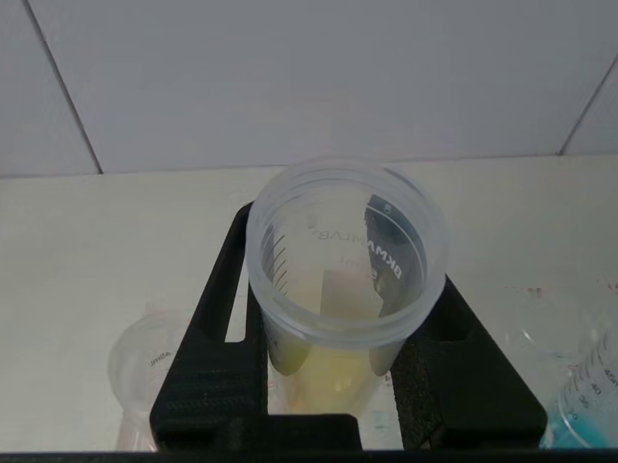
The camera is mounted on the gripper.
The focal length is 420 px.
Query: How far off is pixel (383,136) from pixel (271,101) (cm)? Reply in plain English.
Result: They're about 10.0 cm apart.
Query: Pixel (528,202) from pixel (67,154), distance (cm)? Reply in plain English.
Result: Somewhere around 38.0 cm.
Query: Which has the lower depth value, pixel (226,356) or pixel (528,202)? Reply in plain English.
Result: Pixel (226,356), it seems.
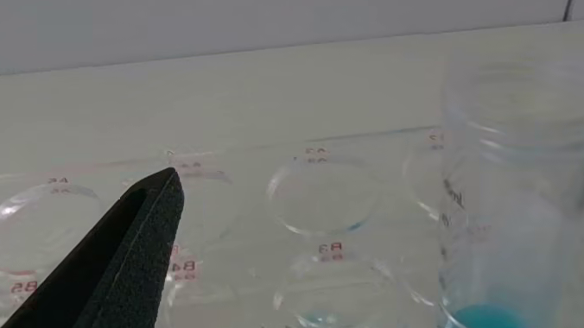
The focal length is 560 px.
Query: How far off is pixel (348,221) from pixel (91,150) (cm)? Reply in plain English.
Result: They're about 13.9 cm apart.
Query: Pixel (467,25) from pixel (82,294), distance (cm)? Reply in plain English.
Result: Somewhere around 32.0 cm.
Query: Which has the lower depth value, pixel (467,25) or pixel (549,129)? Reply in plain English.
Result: Pixel (549,129), it seems.
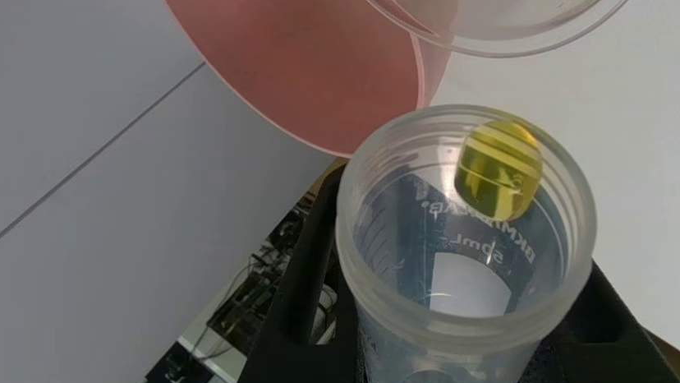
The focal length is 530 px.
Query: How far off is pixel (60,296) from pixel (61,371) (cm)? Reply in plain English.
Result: They're about 10.4 cm apart.
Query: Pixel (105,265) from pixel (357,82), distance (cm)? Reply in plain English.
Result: Somewhere around 31.4 cm.
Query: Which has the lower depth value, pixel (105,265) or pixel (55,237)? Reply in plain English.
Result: Pixel (55,237), it seems.
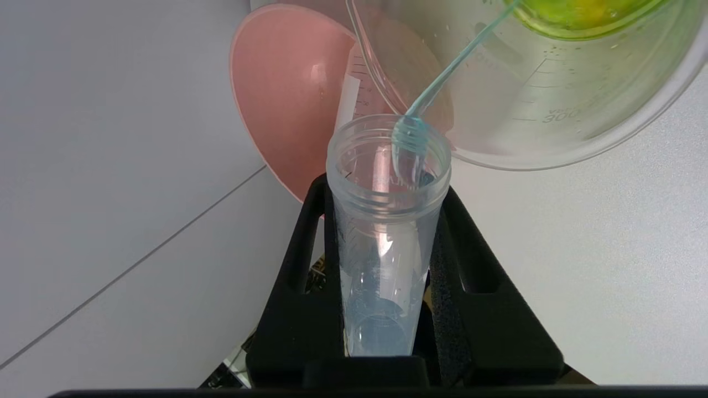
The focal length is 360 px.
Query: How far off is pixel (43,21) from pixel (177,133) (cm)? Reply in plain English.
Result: They're about 11.9 cm apart.
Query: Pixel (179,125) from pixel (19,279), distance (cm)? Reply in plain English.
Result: Somewhere around 15.7 cm.
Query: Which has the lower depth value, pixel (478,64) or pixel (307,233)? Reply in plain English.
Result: Pixel (307,233), it seems.
